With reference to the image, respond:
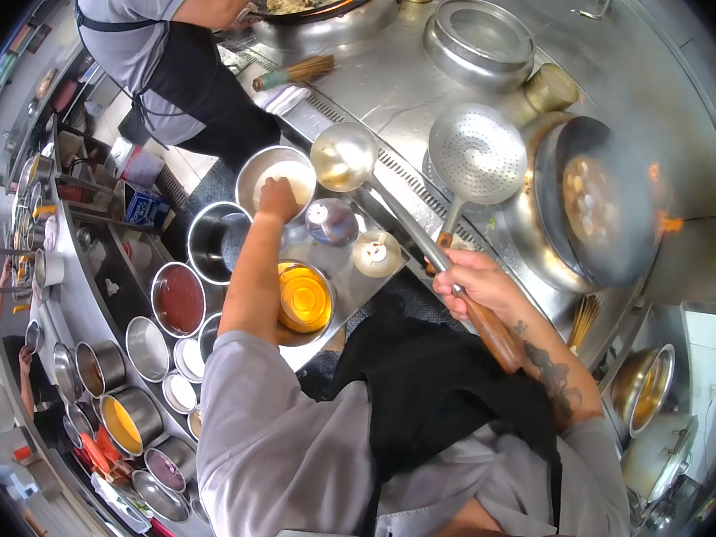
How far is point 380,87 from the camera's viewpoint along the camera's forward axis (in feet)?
2.19

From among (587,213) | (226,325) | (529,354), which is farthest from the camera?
(587,213)

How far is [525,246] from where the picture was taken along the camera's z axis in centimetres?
64.4

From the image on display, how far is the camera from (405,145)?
685 millimetres

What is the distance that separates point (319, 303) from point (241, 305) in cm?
29.7

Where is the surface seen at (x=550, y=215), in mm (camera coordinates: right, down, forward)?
(479, -134, 555)

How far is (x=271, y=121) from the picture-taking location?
0.76 metres

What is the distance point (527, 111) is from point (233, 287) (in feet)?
3.06

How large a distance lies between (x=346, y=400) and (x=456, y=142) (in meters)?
0.64

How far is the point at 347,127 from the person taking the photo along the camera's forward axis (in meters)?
0.52

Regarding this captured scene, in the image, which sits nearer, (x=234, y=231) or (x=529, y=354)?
(x=529, y=354)

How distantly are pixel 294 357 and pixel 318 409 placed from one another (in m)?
0.41

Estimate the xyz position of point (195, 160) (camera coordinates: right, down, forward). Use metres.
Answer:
(-1.038, -0.694, 1.438)

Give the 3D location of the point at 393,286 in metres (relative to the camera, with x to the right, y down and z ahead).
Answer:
(0.184, 0.095, 1.422)

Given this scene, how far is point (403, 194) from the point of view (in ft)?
2.23

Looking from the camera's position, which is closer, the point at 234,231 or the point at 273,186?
the point at 273,186

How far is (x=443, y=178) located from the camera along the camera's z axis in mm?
617

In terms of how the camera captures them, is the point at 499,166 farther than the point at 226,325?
Yes

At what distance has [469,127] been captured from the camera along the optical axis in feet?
1.98

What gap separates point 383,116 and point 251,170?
1.288 feet

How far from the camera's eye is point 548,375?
0.901 feet

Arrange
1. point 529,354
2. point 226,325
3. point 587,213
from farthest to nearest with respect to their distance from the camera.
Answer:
point 587,213 > point 226,325 > point 529,354

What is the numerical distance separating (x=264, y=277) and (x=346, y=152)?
12.13 inches
